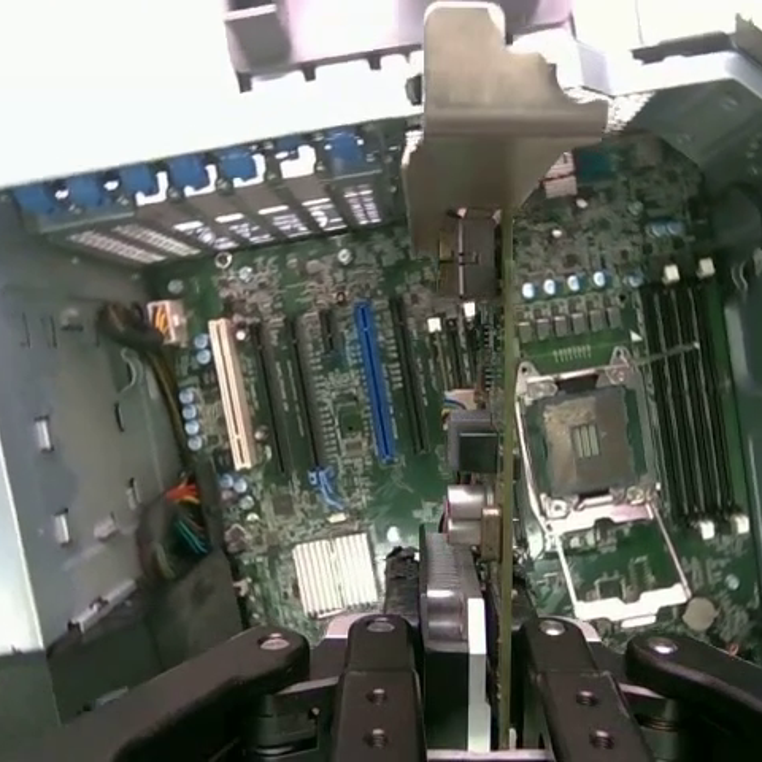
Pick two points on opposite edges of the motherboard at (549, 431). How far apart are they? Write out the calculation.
True size ≈ 30.9 cm
Edges: (222, 522), (728, 382)
Size in the image = √((728 - 222)² + (522 - 382)²) = 525 px
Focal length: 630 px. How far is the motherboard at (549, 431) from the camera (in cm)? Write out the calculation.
Depth = focal length × true size / size in the image = 630 × 30.9 / 525 = 37.1 cm
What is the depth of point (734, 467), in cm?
36.7
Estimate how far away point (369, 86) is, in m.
0.209
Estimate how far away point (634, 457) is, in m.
0.366
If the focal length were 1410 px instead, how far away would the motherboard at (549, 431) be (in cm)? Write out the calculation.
Depth = focal length × true size / size in the image = 1410 × 30.9 / 525 = 83.0 cm
